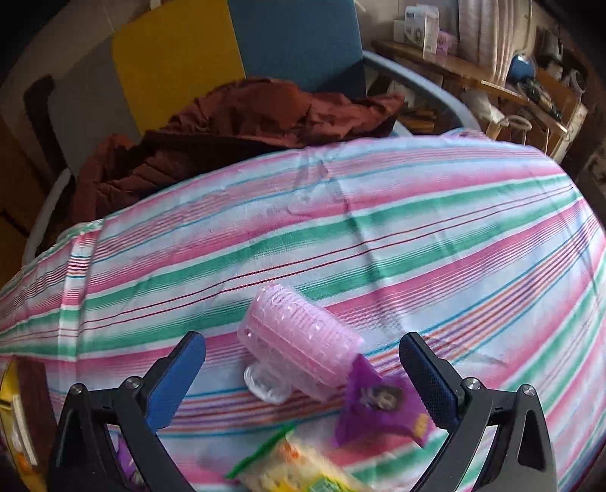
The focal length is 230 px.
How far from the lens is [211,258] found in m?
0.180

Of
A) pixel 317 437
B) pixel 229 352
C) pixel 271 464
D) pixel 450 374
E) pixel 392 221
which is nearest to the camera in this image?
pixel 450 374

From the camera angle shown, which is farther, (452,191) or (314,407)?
(452,191)

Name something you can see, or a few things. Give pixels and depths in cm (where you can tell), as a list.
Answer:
- brown jacket (234, 128): 28.1 cm
- chair (291, 42)
- pink roller (300, 341): 11.7 cm

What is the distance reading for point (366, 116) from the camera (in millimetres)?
302

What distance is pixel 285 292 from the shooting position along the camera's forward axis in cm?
13.2

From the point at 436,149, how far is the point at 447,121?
236 mm

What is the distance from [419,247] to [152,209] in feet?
0.884

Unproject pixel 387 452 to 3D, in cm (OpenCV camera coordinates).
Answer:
(5.4, 11.9, 10.5)

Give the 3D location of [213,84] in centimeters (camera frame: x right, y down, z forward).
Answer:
(-25.7, -52.6, 49.1)

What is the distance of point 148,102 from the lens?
0.462 meters

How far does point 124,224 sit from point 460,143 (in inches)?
17.58

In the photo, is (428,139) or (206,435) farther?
(428,139)

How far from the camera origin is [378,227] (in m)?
0.180

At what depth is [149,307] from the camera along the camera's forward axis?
16.4 cm

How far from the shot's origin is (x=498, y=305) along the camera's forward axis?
13.8cm

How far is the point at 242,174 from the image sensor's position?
0.224 metres

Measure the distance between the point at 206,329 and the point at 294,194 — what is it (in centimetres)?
13.5
